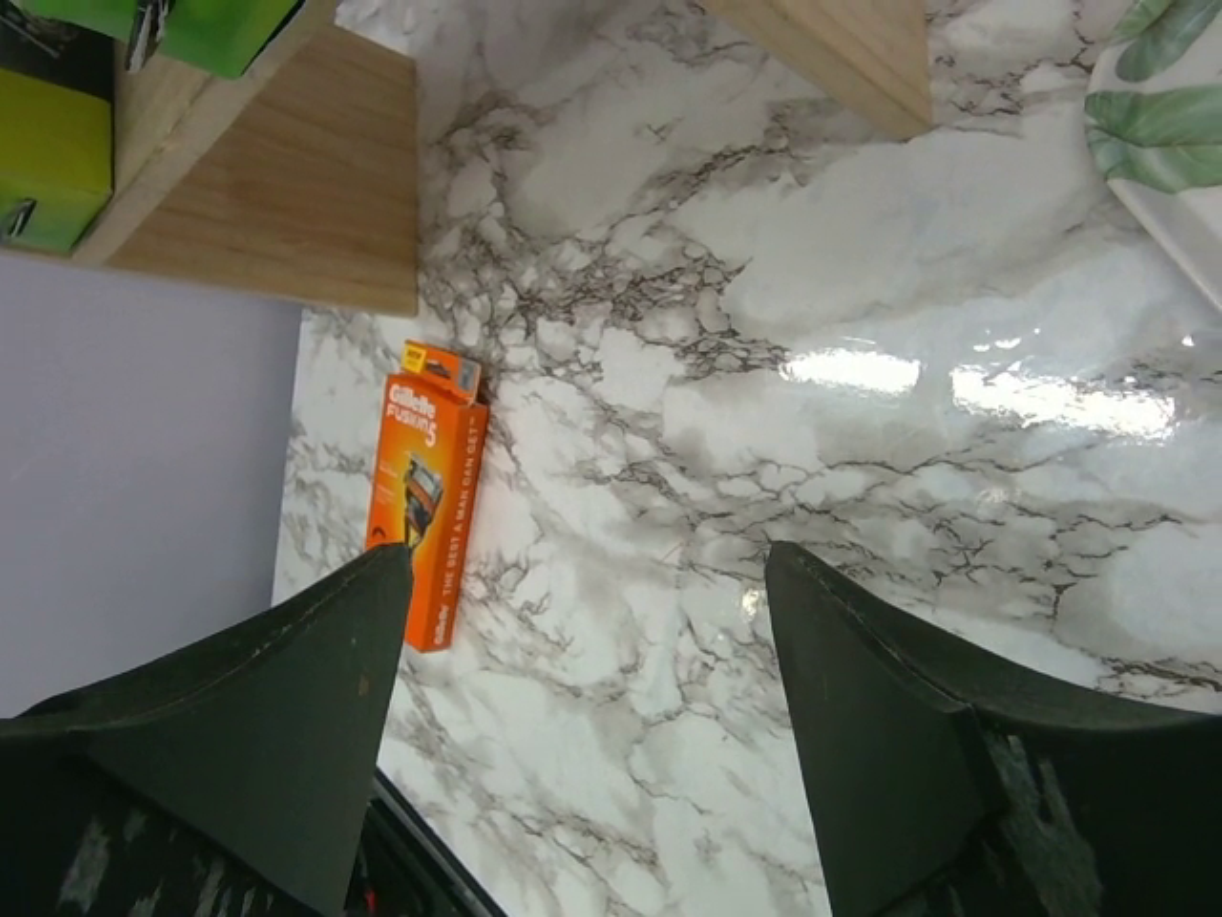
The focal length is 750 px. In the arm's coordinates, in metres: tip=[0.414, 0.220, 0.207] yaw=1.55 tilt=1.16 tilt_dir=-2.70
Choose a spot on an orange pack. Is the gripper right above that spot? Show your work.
Orange pack: pixel (434, 421)
Where the gripper would land: (960, 541)
Error right in the image ≈ -0.330 m
Error up in the image ≈ 0.078 m
Image right, in the arm's axes = (cos(yaw), sin(yaw)) = (cos(1.55), sin(1.55)) = (0.021, 1.000)
Image up, in the arm's axes = (-sin(yaw), cos(yaw)) = (-1.000, 0.021)
Move = error right × image right + error up × image up = -0.330 × (0.021, 1.000) + 0.078 × (-1.000, 0.021) = (-0.085, -0.328) m
Goal = tip + move = (0.414, 0.220) + (-0.085, -0.328) = (0.329, -0.108) m
Length of the move = √((-0.085)² + (-0.328)²) = 0.339 m
Lined up (within 0.02 m)? 0.339 ≥ 0.02, so no
